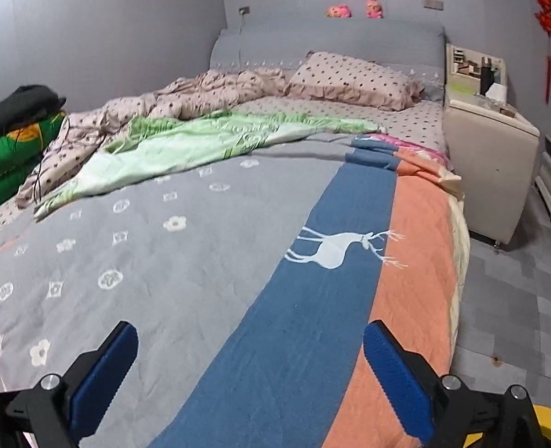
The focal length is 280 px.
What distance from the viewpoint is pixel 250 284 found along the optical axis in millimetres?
344

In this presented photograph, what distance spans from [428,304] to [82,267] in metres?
0.52

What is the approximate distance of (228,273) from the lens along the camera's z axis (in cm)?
36.8

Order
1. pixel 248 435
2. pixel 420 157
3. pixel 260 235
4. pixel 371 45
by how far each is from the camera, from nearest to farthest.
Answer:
pixel 248 435 → pixel 260 235 → pixel 420 157 → pixel 371 45

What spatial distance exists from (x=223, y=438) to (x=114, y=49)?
228.4 cm

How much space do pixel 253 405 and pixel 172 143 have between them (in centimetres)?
84.0

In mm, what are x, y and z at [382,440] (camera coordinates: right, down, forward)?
(98, 182, 175)

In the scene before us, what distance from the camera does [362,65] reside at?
1.52 m

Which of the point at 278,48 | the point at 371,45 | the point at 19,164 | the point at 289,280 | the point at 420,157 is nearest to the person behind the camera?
the point at 289,280

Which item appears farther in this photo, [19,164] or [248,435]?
[19,164]

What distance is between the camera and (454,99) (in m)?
0.95

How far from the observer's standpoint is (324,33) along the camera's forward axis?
5.803 feet

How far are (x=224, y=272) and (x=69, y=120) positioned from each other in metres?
1.28

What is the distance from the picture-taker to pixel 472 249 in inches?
41.86

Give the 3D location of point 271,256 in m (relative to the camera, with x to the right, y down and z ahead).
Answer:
(-0.005, 0.045, 0.388)

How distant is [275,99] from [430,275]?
1533 millimetres

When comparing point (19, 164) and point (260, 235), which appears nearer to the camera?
point (260, 235)

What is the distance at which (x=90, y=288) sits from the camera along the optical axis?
1.130 ft

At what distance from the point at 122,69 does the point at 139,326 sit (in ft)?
6.88

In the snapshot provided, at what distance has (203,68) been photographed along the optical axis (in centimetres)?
230.3

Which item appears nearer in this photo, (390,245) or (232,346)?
(232,346)

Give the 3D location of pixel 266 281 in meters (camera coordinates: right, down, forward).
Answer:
(-0.011, 0.072, 0.346)

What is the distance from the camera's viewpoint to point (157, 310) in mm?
313
